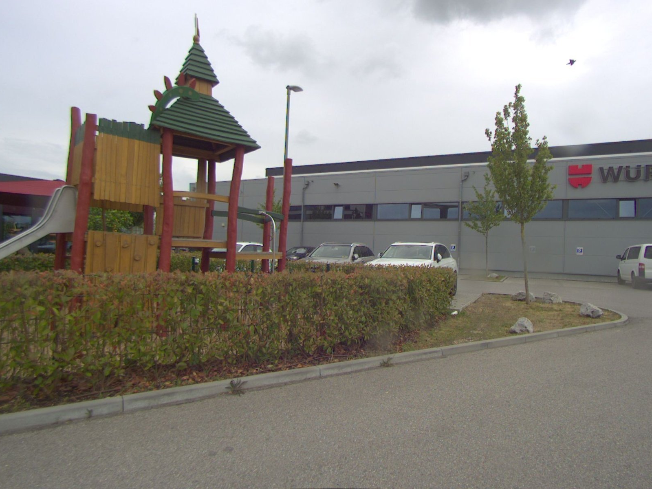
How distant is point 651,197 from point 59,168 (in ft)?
87.5

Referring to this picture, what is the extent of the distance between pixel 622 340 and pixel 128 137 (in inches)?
342

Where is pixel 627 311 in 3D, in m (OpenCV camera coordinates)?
(7.65, 1.63, 9.94)

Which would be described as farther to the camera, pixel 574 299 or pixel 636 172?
pixel 636 172

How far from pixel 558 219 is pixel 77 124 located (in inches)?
967

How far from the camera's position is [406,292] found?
6.59 metres

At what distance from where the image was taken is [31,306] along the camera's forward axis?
3415 mm

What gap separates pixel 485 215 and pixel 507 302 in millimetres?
11754

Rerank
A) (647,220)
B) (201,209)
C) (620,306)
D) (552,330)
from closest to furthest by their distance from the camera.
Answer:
(552,330)
(201,209)
(620,306)
(647,220)

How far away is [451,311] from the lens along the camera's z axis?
9.13 meters

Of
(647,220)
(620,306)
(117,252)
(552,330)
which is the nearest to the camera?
(117,252)

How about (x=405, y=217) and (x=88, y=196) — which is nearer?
(x=88, y=196)

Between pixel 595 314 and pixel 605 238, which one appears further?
pixel 605 238

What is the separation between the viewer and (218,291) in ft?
14.1

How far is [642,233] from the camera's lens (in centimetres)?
2152

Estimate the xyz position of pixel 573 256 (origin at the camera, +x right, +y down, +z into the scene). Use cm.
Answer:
(1445, 66, 2300)

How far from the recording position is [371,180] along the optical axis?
29.0m

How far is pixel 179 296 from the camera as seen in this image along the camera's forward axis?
4.11m

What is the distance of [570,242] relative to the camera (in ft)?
75.7

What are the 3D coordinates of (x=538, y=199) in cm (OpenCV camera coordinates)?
(587, -120, 1093)

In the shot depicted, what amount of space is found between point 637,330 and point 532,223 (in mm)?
18016

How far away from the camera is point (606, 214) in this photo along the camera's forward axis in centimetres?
2242

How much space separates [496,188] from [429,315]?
4927mm
